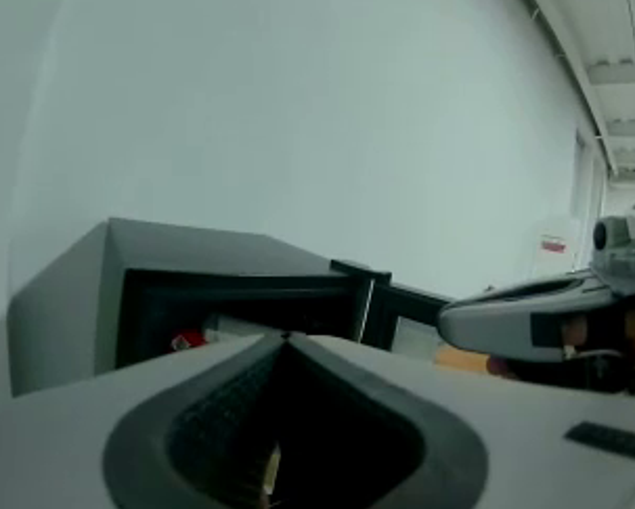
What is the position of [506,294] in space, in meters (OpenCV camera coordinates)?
(0.132, 0.032, 0.215)

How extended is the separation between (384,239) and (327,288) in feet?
2.081

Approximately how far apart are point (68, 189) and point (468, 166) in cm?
145.8

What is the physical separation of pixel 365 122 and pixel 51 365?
1.029 m

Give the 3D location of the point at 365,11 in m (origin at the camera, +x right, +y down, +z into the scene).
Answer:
(0.174, -0.749, 0.809)

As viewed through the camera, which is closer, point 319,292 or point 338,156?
point 319,292

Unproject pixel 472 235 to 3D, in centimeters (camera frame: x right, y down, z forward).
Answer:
(74.1, -7.0, 147.3)

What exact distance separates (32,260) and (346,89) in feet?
2.913

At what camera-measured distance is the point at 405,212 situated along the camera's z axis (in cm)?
110.7

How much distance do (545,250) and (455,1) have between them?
73.47 inches

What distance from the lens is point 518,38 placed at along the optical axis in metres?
1.564

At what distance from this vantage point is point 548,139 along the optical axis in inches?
82.02

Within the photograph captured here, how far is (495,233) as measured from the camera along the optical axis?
1.657 meters

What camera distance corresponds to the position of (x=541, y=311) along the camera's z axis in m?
0.163

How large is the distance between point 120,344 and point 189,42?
0.604 metres

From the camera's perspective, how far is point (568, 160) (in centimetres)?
262.0

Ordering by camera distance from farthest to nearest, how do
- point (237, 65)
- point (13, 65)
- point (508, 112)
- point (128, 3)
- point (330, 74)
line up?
point (508, 112) → point (330, 74) → point (237, 65) → point (128, 3) → point (13, 65)

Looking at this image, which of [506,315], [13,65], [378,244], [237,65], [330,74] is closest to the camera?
[506,315]

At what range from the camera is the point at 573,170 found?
2793mm

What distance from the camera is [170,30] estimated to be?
20.01 inches

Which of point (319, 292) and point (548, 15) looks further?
point (548, 15)

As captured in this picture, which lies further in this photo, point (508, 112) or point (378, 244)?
point (508, 112)

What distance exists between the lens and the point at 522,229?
1943mm
